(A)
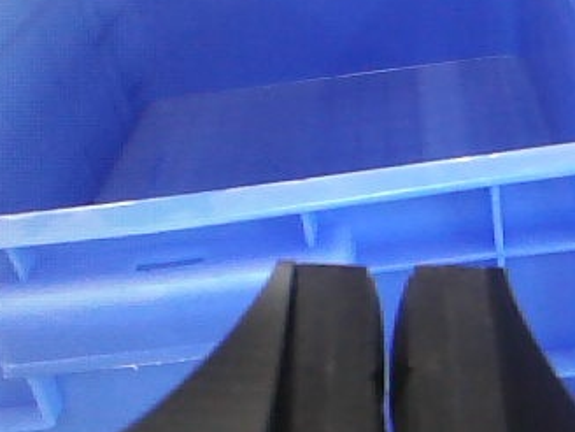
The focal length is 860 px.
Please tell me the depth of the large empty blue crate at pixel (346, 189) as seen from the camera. Around 23.1 cm
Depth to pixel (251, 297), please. Around 24.9 cm
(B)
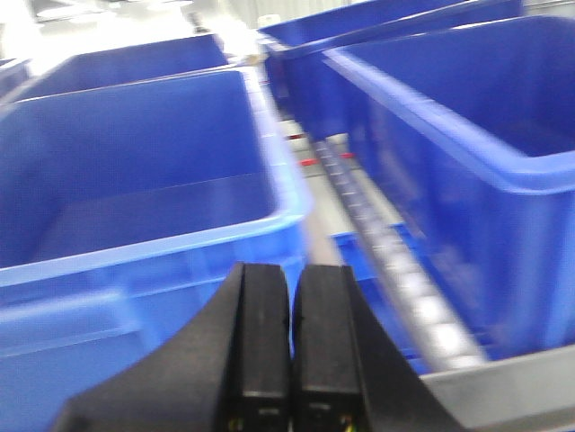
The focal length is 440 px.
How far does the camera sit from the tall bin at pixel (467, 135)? Around 29.9 cm
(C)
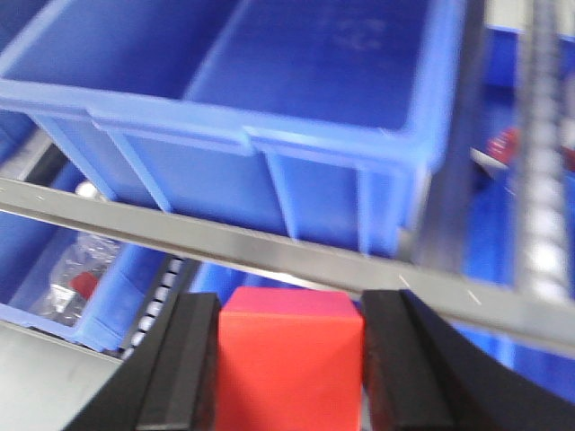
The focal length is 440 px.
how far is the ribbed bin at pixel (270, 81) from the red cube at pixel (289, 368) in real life Around 49.8 cm
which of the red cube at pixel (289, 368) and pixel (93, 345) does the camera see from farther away Pixel (93, 345)
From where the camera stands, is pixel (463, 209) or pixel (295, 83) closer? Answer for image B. Pixel (463, 209)
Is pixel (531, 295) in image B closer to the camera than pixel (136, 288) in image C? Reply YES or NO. YES
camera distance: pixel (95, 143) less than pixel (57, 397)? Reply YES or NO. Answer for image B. NO
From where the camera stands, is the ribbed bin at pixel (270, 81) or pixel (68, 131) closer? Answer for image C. Pixel (68, 131)
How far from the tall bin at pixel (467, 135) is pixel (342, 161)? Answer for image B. Around 40.0 cm
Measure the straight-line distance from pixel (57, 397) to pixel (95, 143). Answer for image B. Around 40.9 cm
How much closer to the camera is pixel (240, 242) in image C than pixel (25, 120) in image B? 12.8 cm
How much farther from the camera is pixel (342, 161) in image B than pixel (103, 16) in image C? 24.4 cm
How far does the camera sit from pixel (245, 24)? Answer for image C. Around 63.8 cm
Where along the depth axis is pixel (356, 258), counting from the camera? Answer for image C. Around 38.8 cm
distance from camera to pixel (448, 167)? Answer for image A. Around 23.1 cm
